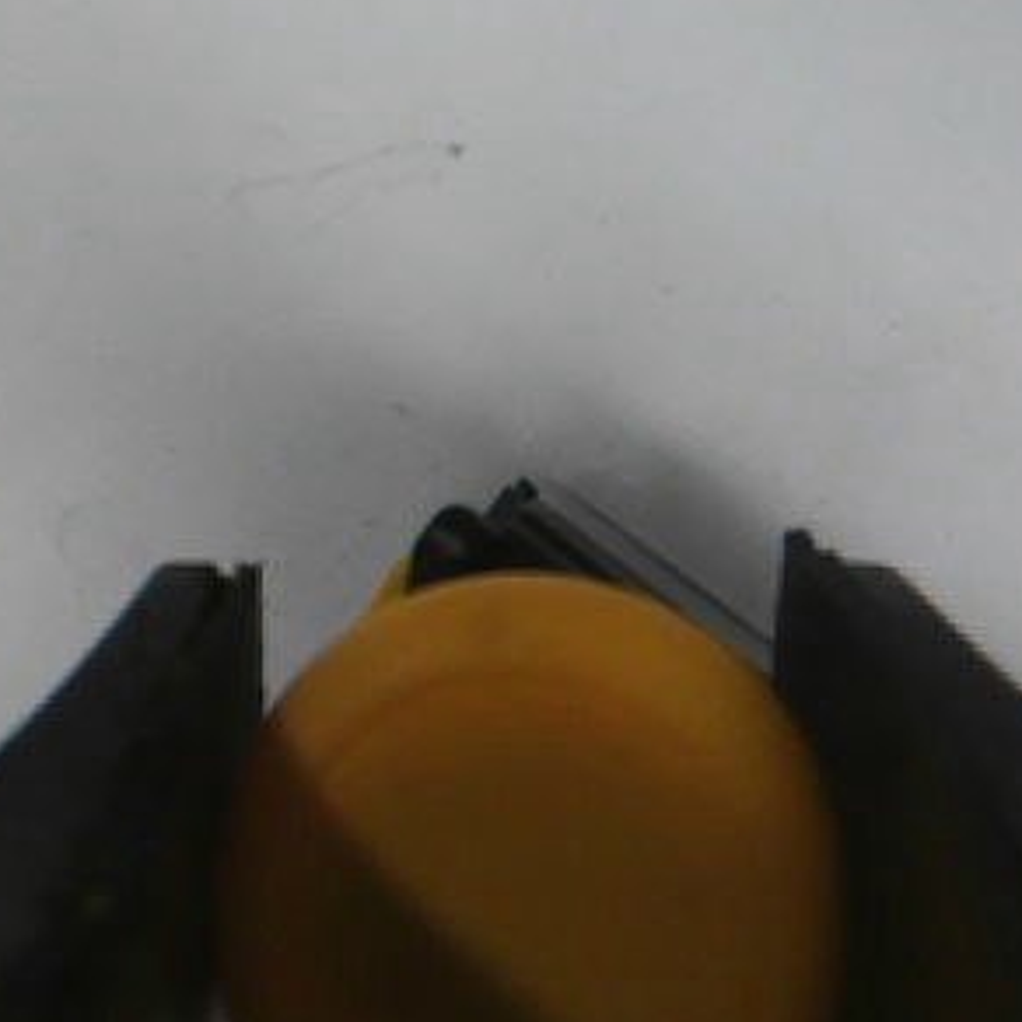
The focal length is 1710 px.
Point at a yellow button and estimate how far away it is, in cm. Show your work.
Position in the image: (530, 862)
Endpoints: (225, 889), (834, 889)
Size in pixels = 834 - 225 = 609 px
Real size ≈ 3.7 cm
Distance = focal length × real size / size in pixels = 1710 × 3.7 / 609 = 10.4 cm
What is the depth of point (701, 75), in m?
0.179
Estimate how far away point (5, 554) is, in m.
0.174
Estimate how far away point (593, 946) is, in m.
0.101
